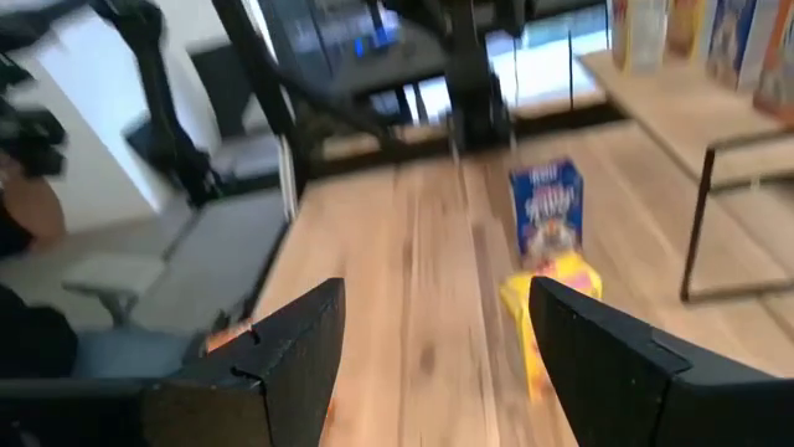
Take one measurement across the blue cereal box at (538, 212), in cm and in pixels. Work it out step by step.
Actual size ≈ 7.4 cm
Edges: (515, 215), (582, 207)
Apparent size = √((582 − 515)² + (215 − 207)²) = 67 px
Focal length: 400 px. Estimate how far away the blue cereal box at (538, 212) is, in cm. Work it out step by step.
Distance from the camera = focal length × actual size / apparent size = 400 × 7.4 / 67 = 44.2 cm
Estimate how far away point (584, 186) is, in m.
0.602
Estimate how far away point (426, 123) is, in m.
0.895
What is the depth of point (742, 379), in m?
0.055
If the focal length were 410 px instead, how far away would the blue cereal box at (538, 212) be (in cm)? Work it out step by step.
Distance from the camera = focal length × actual size / apparent size = 410 × 7.4 / 67 = 45.3 cm
